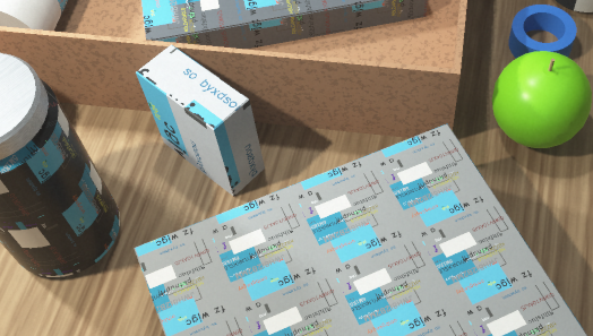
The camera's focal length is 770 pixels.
The box near <359, 317> lies at roughly 16.6 inches from the camera.
The jar near <16, 162> has a depth from the camera of 16.5 inches.
Between the box near <359, 317> and the jar near <16, 162>, the distance is 7.9 inches.
